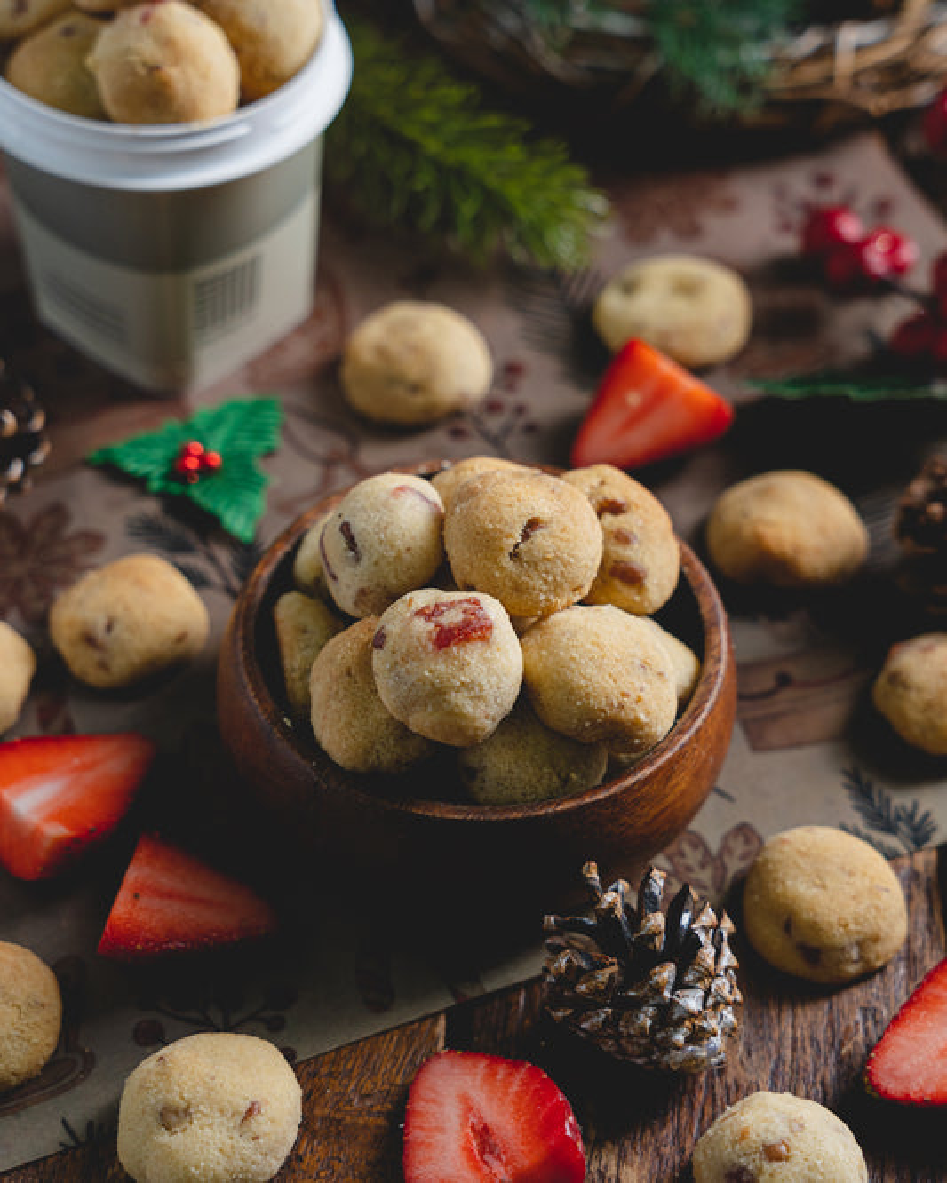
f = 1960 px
Judging by the image, how wide do you think the wooden bowl seen at 430,794 is, in cm? approximately 10.2 centimeters
3 centimeters: is the pine cone seen at 645,976 wider than that? Return a boolean. true
Grasp planning: width of the strawberry half seen at 489,1123, in cm? approximately 3.7 centimeters
Seen from the camera, which is farther off, the pine sprig seen at 453,164 or the wooden bowl seen at 430,794? the pine sprig
